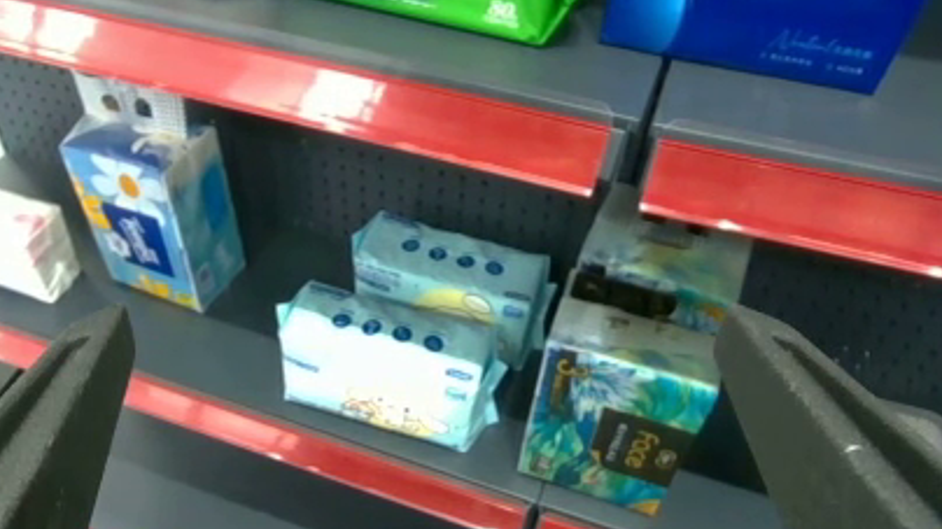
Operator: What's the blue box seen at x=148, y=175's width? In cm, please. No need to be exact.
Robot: 15 cm.
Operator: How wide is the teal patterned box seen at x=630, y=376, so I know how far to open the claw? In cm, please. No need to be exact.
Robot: 13 cm.
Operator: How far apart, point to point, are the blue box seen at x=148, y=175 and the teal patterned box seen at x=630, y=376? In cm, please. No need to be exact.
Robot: 48 cm.
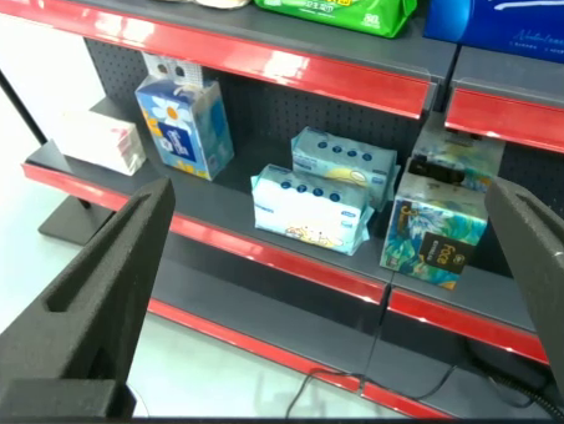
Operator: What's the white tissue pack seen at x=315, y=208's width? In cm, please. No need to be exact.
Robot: 12 cm.
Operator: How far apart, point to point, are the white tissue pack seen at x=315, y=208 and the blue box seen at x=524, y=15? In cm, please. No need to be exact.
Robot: 40 cm.
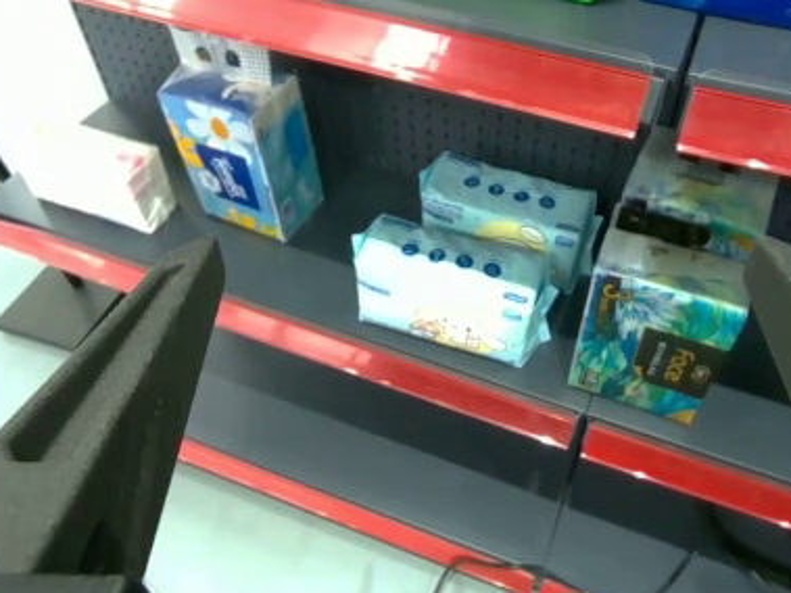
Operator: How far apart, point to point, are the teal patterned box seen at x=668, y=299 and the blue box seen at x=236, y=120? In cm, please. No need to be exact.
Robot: 48 cm.
